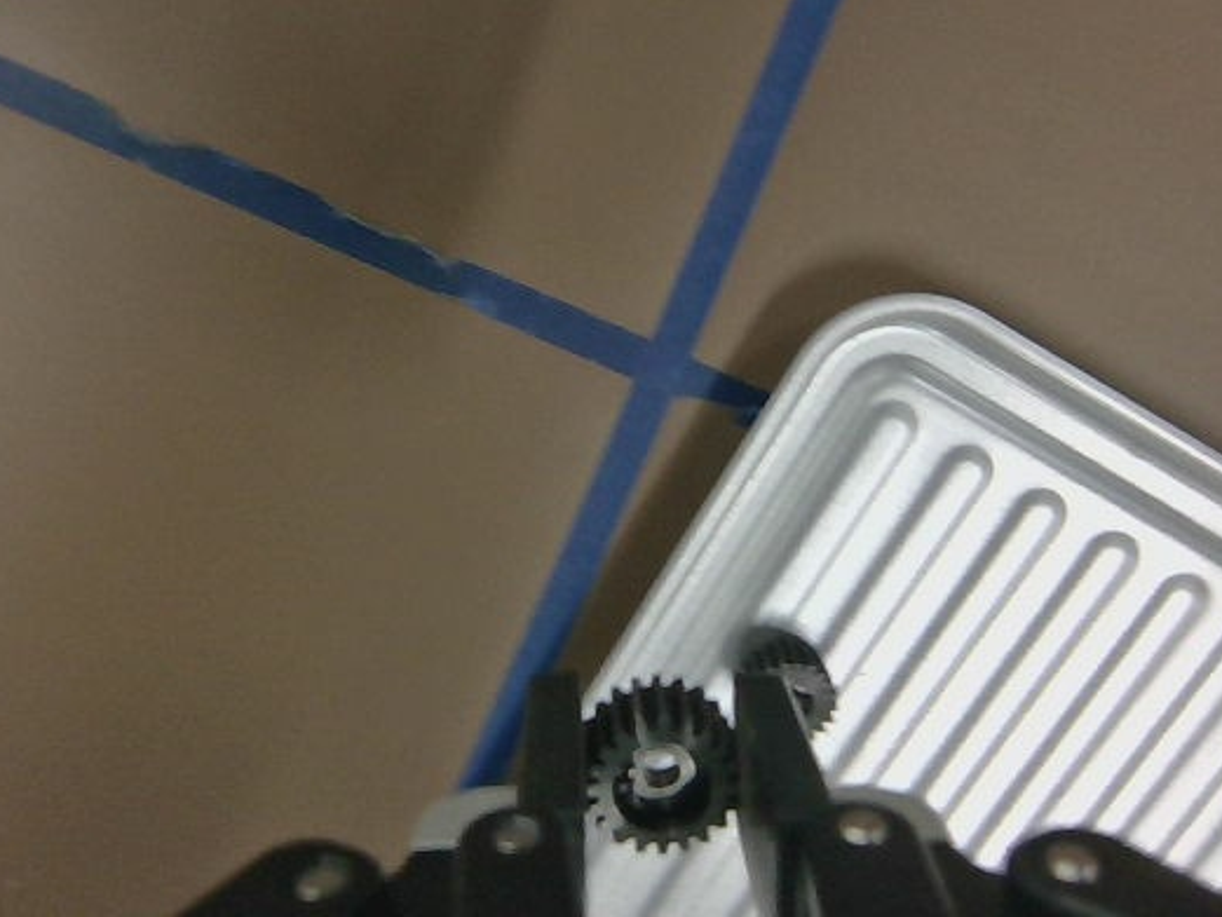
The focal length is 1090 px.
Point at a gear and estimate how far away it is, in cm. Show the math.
Position in the image: (662, 770)
Edges: (654, 681), (670, 844)
Span in the image = √((670 - 654)² + (844 - 681)²) = 164 px
True span ≈ 2.2 cm
Depth = focal length × true span / span in the image = 1090 × 2.2 / 164 = 14.6 cm
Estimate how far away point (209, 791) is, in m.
0.272
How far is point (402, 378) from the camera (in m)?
0.250
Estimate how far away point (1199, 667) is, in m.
0.258
